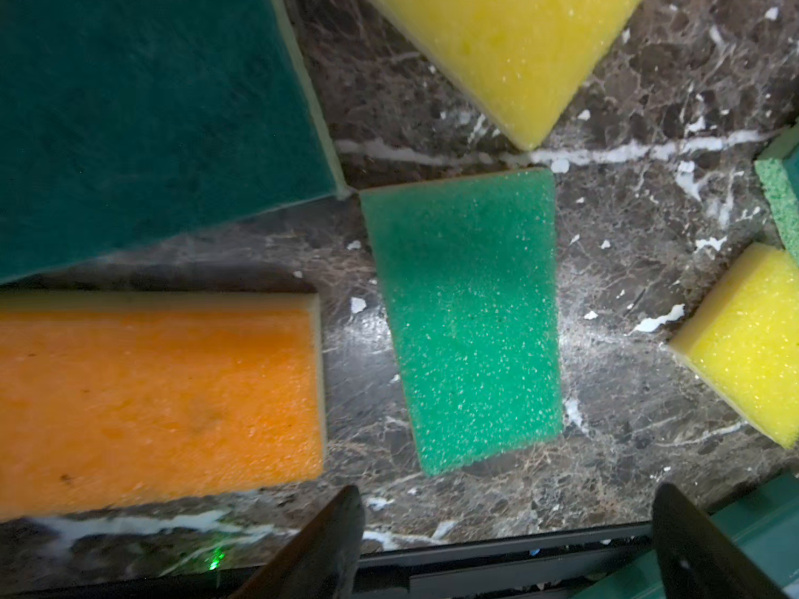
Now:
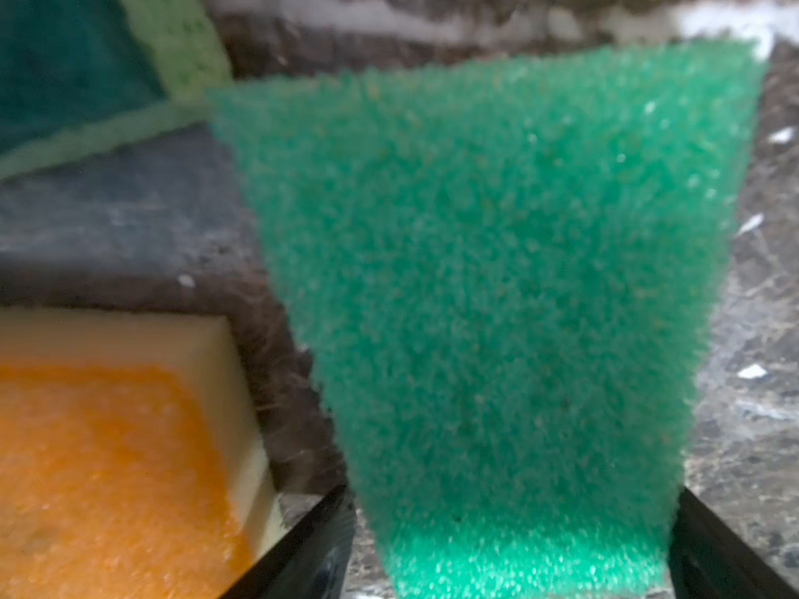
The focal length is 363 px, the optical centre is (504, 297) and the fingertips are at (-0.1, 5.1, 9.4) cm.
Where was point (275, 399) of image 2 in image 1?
[335, 344]
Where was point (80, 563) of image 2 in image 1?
[233, 436]
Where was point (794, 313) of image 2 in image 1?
[604, 282]
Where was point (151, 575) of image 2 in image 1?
[270, 444]
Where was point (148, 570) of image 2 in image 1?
[271, 439]
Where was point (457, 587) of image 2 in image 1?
[452, 443]
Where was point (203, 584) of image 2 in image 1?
[299, 448]
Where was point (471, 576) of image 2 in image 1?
[460, 434]
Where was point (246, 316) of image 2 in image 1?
[327, 293]
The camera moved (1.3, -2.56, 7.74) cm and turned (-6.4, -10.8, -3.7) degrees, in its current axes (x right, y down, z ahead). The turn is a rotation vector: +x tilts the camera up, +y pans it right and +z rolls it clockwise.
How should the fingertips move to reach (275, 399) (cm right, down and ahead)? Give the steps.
In image 1: (335, 344)
Lens distortion: small
Without the rotation = (335, 344) rotated by (6.4, 10.8, 3.7) degrees = (412, 293)
Parallax in x = 412 - 275 = 137 px
Pixels from centre = 412 - 504 = -92 px
Depth = (focal length × move right - pixels from centre × move ahead) / parallax = (363 × 1.3 - (-92) × 7.74) / 137 = (471.9 - (-712.08)) / 137 = 1183.98 / 137 = 8.6 cm
Right of the camera = (x - centre x) × depth / focal length = (275 - 504) × 8.6 / 363 = -5.4 cm
Down from the camera = (y - centre y) × depth / focal length = (399 - 297) × 8.6 / 363 = 2.4 cm
Offset = (right, down, depth) - fingertips = (-5.4, 2.4, 8.6) - (-0.1, 5.1, 9.4) = (-5.3, -2.7, -0.8) cm
Is that point where the fingertips would close? no
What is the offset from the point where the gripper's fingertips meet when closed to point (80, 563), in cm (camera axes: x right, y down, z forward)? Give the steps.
In image 1: (233, 436)
Lens distortion: small
Without the rotation = (233, 436) rotated by (6.4, 10.8, 3.7) degrees = (328, 366)
Parallax in x = 328 - 80 = 248 px
Pixels from centre = 328 - 504 = -176 px
Depth = (focal length × move right - pixels from centre × move ahead) / parallax = (363 × 1.3 - (-176) × 7.74) / 248 = (471.9 - (-1362.24)) / 248 = 1834.14 / 248 = 7.4 cm
Right of the camera ≈ -8.6 cm
Down from the camera ≈ 5.1 cm
Offset = (right, down, depth) - fingertips = (-8.6, 5.1, 7.4) - (-0.1, 5.1, 9.4) = (-8.5, 0.0, -2.0) cm
Is that point where the fingertips would close? no
